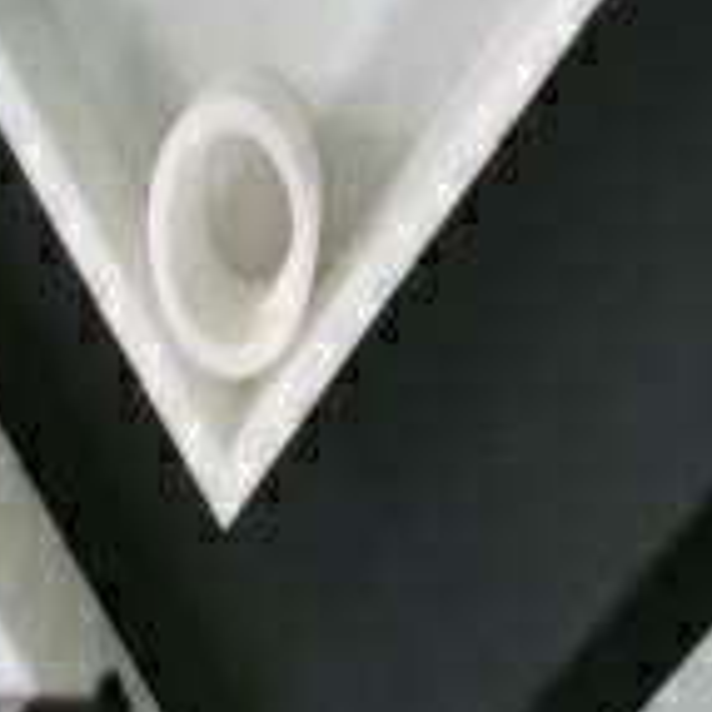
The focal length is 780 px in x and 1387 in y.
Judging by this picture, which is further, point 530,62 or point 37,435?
point 37,435

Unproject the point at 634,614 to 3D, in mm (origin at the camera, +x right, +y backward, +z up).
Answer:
(73, -202, -38)

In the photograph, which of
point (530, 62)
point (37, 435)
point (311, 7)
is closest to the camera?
point (530, 62)

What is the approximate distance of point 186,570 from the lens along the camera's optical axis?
7.93 inches

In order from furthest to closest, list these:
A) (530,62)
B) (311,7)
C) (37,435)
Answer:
(37,435) > (311,7) > (530,62)

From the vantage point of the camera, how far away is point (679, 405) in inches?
7.56

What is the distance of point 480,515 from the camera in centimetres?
19.7

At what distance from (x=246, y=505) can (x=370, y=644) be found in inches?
1.50

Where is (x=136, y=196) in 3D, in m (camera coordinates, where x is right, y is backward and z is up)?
(-0.049, -0.179, 0.020)

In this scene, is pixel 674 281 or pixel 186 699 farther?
pixel 186 699

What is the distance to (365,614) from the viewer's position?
0.203 m

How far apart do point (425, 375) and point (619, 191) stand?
0.052 metres

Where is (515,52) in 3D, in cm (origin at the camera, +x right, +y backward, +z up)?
(3.1, -14.9, 3.3)

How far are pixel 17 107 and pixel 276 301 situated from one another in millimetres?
53

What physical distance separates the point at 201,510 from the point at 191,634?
2.0cm

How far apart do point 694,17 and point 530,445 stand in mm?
68

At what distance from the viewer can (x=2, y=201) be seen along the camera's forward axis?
18.7 cm

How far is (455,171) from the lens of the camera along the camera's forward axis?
153 millimetres

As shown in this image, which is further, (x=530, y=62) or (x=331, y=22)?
(x=331, y=22)

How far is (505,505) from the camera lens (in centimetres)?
19.7

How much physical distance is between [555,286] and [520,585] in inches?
1.79

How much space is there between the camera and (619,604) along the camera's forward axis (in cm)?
20.2

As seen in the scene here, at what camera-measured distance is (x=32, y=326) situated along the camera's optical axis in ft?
0.628
